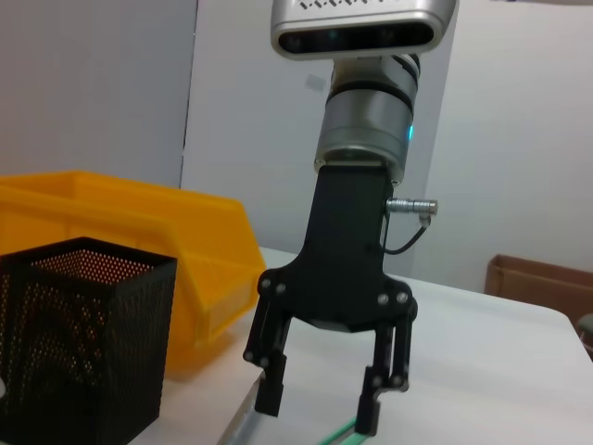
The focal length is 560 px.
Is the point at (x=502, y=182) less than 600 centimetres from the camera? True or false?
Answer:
true
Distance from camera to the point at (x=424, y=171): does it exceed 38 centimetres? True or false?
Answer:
true
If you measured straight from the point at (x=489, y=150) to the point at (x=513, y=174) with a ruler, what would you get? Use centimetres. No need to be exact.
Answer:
17 centimetres
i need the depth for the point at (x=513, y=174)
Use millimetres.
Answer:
2788 millimetres
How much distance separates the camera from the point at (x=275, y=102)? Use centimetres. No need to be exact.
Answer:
91 centimetres
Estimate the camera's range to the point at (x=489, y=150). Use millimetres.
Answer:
2769 millimetres
